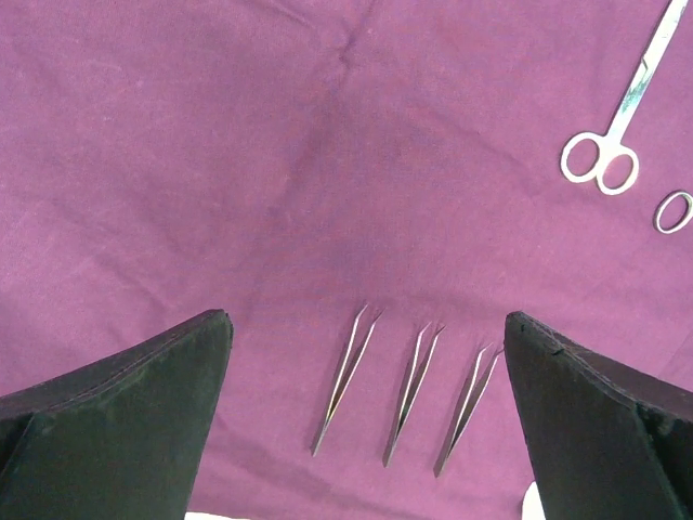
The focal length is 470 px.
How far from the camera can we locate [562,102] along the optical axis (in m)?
0.25

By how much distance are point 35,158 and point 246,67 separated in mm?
106

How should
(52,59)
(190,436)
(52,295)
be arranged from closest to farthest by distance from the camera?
(190,436) < (52,59) < (52,295)

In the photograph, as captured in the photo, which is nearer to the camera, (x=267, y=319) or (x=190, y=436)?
(x=190, y=436)

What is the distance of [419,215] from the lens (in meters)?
0.26

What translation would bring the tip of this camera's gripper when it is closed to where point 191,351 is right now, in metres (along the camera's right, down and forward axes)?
(-0.046, 0.005, -0.027)

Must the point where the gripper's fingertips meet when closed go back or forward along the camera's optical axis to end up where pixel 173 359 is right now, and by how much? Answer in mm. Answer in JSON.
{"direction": "back", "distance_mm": 37}

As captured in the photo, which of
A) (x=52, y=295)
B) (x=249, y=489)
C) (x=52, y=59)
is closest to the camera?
(x=52, y=59)

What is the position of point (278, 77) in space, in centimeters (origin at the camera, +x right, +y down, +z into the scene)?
(-3.2, -8.6, 22.5)

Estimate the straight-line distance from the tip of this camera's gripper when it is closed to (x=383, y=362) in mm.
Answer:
153

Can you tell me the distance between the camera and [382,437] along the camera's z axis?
0.32 metres

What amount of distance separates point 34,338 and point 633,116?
0.35 metres

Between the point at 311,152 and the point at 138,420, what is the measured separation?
169 mm

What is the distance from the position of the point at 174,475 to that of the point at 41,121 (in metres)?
0.18

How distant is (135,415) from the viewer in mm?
96

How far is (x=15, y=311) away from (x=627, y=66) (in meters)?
0.35

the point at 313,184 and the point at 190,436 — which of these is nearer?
the point at 190,436

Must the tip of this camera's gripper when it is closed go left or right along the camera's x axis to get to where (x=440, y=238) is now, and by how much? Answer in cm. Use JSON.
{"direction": "right", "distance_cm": 4.8}

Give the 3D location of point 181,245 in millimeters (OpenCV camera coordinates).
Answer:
(-85, -8, 250)

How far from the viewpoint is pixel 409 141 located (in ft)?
0.80

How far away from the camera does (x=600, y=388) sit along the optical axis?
0.08 m

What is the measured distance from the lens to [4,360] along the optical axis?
261mm

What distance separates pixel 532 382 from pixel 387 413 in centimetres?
20.7

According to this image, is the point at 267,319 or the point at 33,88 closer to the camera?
the point at 33,88

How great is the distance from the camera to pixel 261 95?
0.23 meters

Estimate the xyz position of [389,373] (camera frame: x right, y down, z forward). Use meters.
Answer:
(0.028, 0.072, 0.298)

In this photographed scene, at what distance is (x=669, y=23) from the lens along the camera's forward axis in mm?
238
